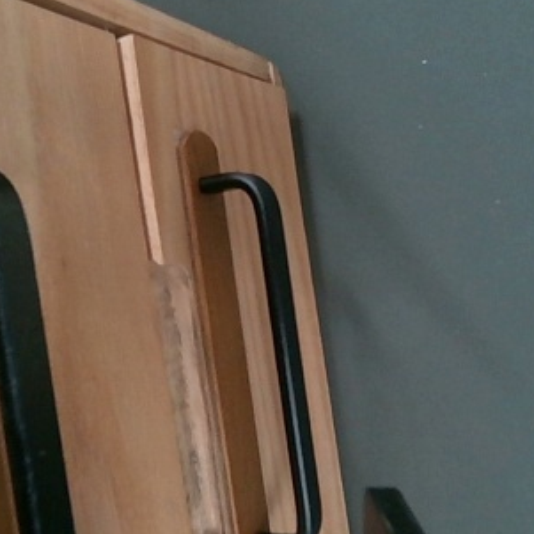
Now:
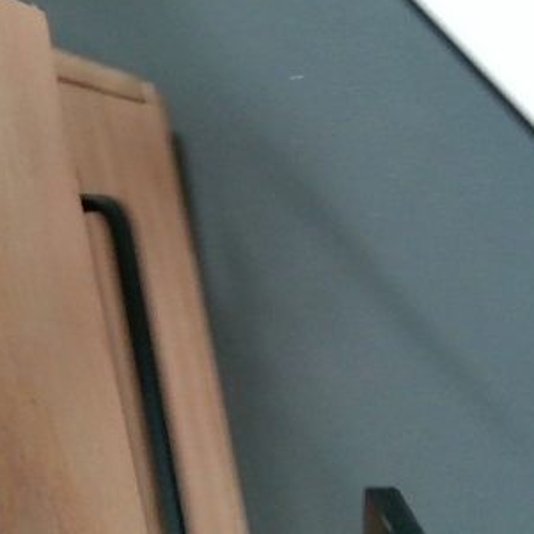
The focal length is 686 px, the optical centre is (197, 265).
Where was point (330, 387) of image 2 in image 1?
[445, 370]
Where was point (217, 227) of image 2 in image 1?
[335, 208]
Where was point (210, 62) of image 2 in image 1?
[336, 45]
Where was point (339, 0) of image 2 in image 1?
out of view
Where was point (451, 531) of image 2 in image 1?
out of view
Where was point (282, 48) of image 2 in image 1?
[413, 32]
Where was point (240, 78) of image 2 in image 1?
[367, 61]
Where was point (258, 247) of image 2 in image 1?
[377, 229]
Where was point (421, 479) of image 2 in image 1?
out of view
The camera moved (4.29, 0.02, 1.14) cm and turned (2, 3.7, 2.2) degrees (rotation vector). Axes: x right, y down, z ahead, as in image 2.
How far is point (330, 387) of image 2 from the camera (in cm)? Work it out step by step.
In image 1: (445, 370)
Lens distortion: small
With the camera's turn undone = (445, 370) rotated by (-2, -3.7, -2.2) degrees = (401, 384)
Disparity in x = 401 - 330 = 71 px
Pixels from centre = 401 - 197 = 204 px
Depth = (focal length × move right - pixels from centre × move ahead) / disparity = (686 × 4.29 - 204 × 1.14) / 71 = (2942.94 - 232.56) / 71 = 2710.38 / 71 = 38.2 cm
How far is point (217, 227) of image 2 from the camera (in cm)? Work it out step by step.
In image 1: (335, 208)
Lens distortion: small
With the camera's turn undone = (335, 208) rotated by (-2, -3.7, -2.2) degrees = (287, 228)
Disparity in x = 287 - 217 = 70 px
Pixels from centre = 287 - 197 = 90 px
Depth = (focal length × move right - pixels from centre × move ahead) / disparity = (686 × 4.29 - 90 × 1.14) / 70 = (2942.94 - 102.6) / 70 = 2840.34 / 70 = 40.6 cm
